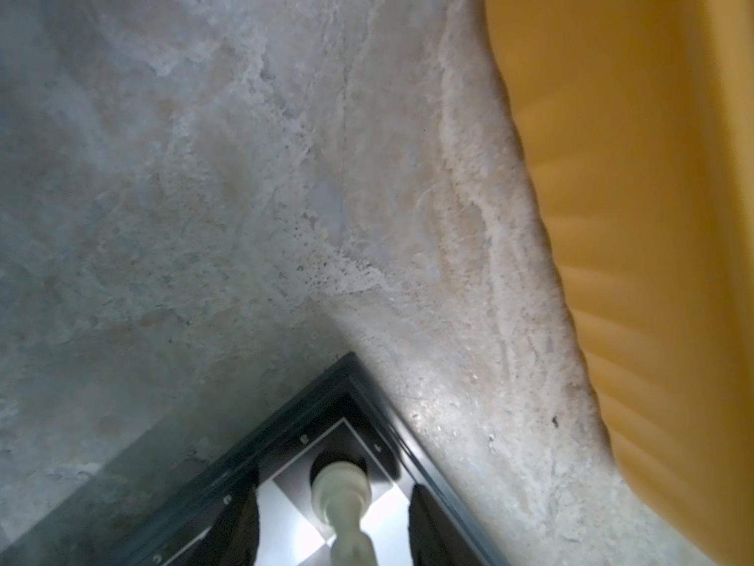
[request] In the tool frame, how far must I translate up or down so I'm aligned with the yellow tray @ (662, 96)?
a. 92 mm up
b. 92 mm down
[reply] a
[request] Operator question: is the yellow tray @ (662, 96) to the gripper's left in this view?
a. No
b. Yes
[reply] a
